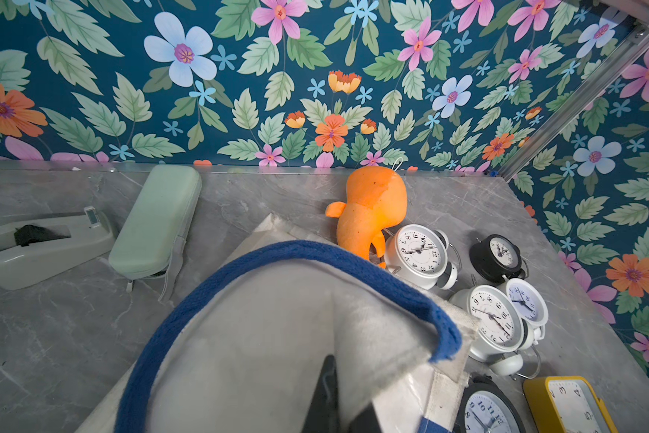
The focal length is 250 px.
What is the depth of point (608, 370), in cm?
47.5
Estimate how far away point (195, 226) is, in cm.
40.9
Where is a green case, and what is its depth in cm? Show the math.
Position in the image: (154, 221)
Edges: (138, 279), (180, 165)
Size in the image = √((180 − 138)² + (279 − 165)²) = 121 px
True size ≈ 17.2 cm
Depth = focal length × true size ÷ size in the image = 250 × 17.2 ÷ 121 = 35.5 cm
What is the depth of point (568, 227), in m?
0.630
